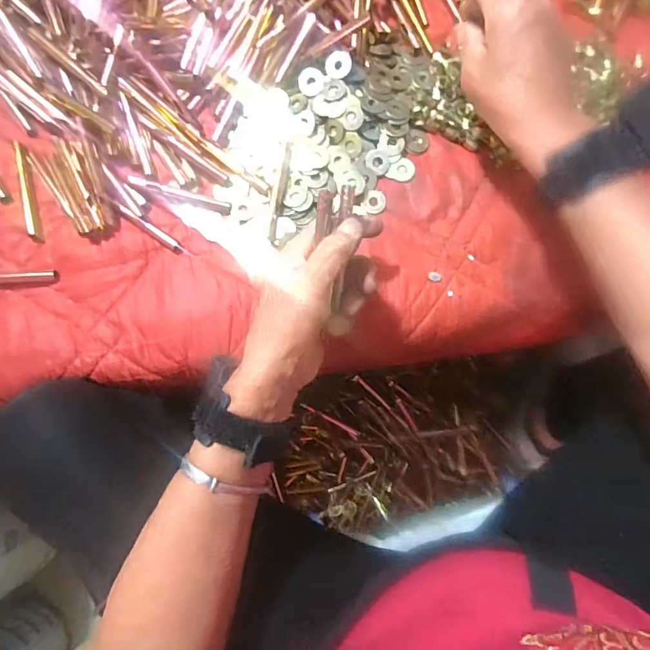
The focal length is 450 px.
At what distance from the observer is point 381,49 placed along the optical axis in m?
0.41

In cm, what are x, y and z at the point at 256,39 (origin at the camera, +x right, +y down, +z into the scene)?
(-6.1, -25.2, 39.8)

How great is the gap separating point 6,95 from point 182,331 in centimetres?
26.8

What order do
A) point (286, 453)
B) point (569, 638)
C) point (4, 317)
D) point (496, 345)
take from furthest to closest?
point (286, 453)
point (496, 345)
point (4, 317)
point (569, 638)

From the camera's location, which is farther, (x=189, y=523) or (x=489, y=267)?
(x=489, y=267)

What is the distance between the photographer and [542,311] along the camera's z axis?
395mm

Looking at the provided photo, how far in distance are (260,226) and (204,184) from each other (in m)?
0.06

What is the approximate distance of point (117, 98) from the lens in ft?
1.27

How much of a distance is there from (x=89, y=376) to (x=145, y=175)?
6.98 inches

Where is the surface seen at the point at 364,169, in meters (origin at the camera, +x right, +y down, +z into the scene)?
(0.034, -0.137, 0.396)

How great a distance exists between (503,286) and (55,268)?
1.257ft

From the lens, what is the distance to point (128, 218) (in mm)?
386

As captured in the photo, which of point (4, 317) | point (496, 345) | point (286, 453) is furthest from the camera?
point (286, 453)

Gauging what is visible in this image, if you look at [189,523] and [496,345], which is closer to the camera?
[189,523]

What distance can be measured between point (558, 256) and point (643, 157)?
0.352 feet

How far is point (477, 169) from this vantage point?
0.40 metres

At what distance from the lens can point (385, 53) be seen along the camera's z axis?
1.351 ft

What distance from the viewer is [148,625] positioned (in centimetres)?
26.7

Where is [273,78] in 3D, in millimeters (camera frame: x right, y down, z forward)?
(-46, -219, 401)

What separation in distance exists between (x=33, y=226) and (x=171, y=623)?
330 millimetres

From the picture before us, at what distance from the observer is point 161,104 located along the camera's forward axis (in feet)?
1.29

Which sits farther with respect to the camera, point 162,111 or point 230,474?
point 162,111

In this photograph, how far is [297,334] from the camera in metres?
0.28
